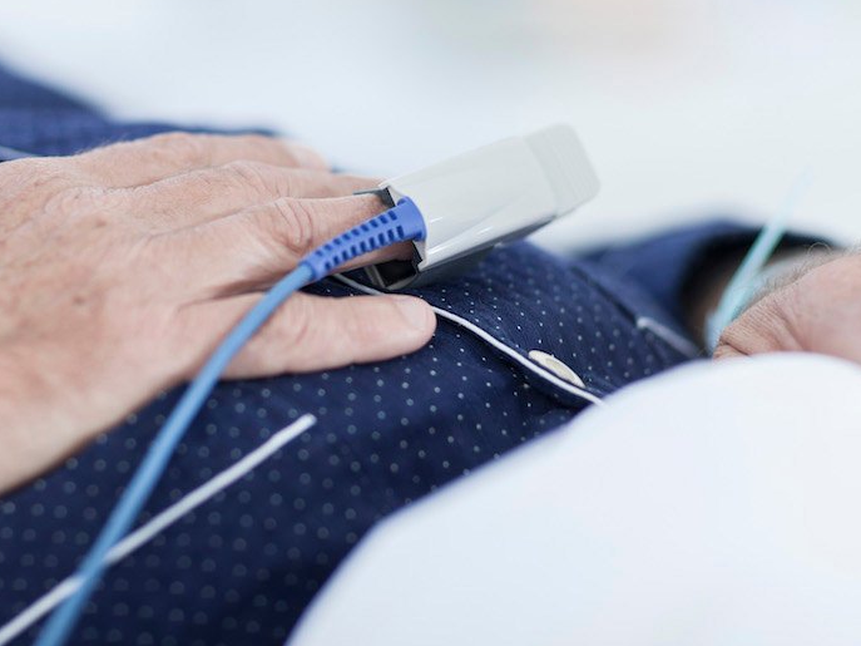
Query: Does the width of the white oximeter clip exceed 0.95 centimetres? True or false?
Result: True
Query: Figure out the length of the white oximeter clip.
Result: Around 6.0 centimetres
